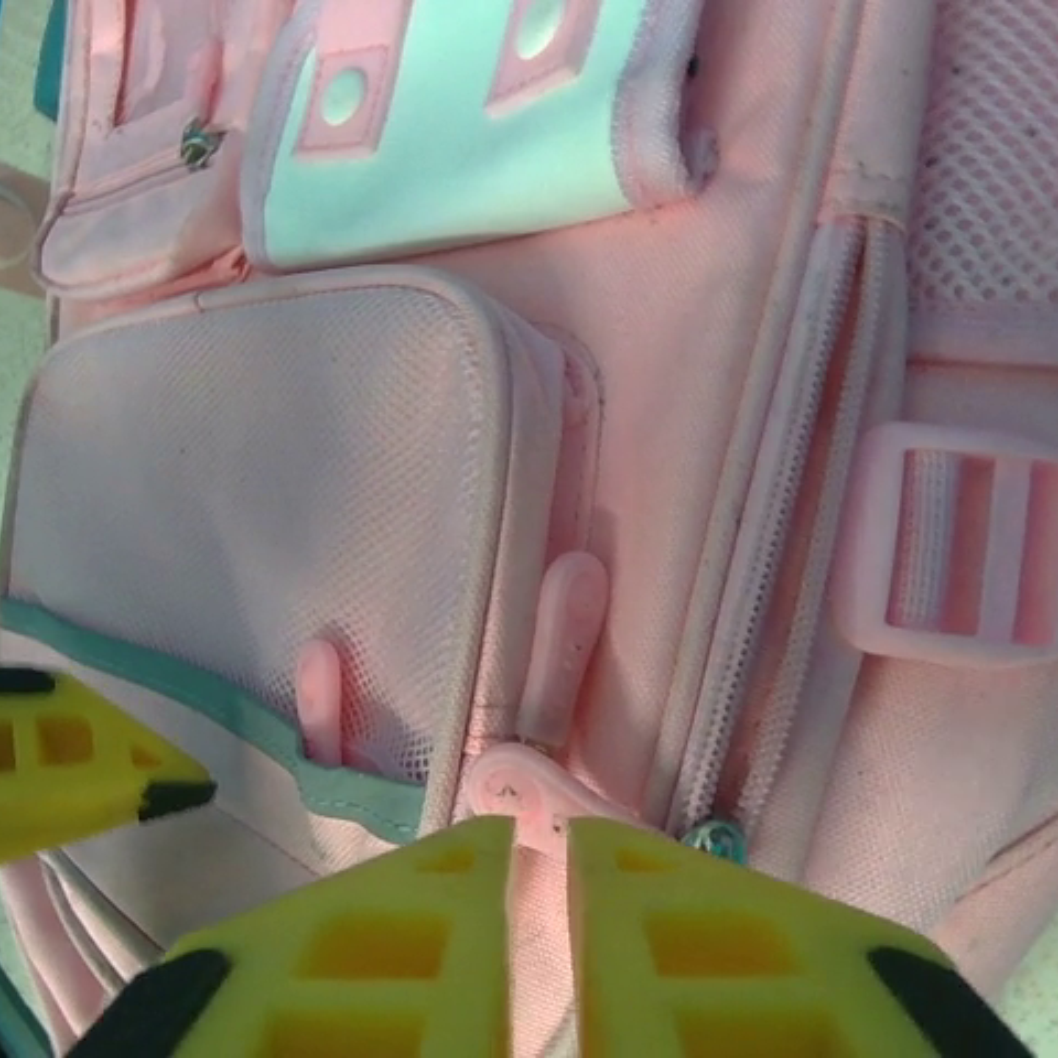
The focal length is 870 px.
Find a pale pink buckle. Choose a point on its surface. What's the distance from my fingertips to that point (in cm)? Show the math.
Where the fingertips would meet: pixel (542, 858), depth ≈ 9.3 cm
Pale pink buckle: pixel (970, 600), depth ≈ 11.5 cm
Ahead = object depth - fingertip depth = 11.5 - 9.3 = 2.2 cm
Right of the fingertips ≈ 5.8 cm
Down from the fingertips ≈ -2.6 cm
Total distance = √(ahead² + right² + down²) = √(2.2² + 5.8² + (-2.6)²) = 6.7 cm
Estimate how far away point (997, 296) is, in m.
0.124
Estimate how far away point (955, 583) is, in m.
0.115
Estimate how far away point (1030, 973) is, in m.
0.169
